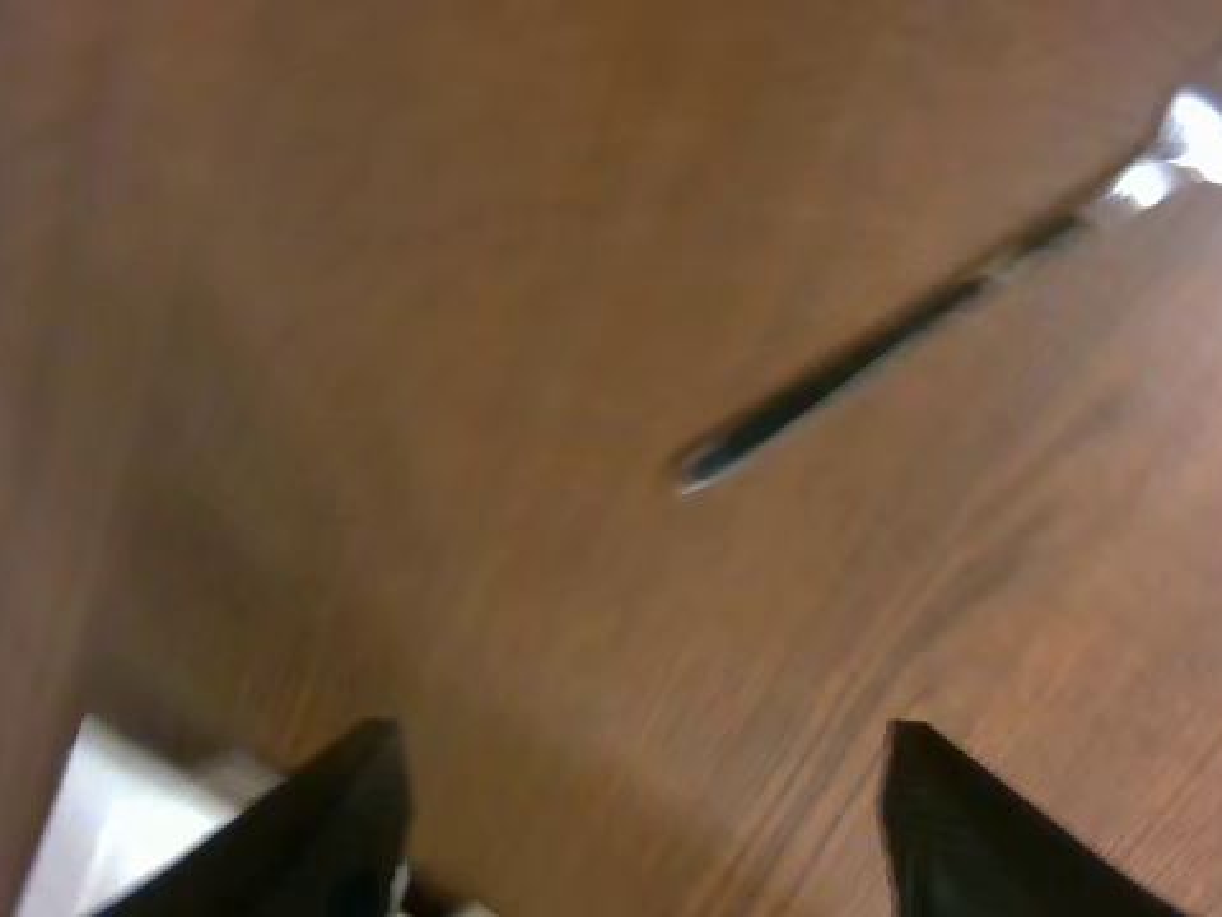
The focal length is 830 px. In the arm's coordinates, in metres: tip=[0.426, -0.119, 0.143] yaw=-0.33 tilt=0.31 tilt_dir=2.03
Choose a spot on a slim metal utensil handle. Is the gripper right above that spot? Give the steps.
Slim metal utensil handle: pixel (770, 419)
Spot straight below the gripper: (753, 469)
Offset right in the picture: about 0.004 m
Offset up in the picture: about 0.015 m
Picture right, in the arm's axes = (cos(yaw), sin(yaw)) = (cos(-0.33), sin(-0.33)) = (0.946, -0.324)
Picture up, in the arm's axes = (-sin(yaw), cos(yaw)) = (0.324, 0.946)
Move = offset right * picture right + offset up * picture up = 0.004 * (0.946, -0.324) + 0.015 * (0.324, 0.946) = (0.009, 0.013) m
Goal = tip + move = (0.426, -0.119) + (0.009, 0.013) = (0.435, -0.106) m
Distance to move = sqrt(0.009^2 + 0.013^2) = 0.016 m
Lined up (within 0.02 m)? 0.016 < 0.02, so yes
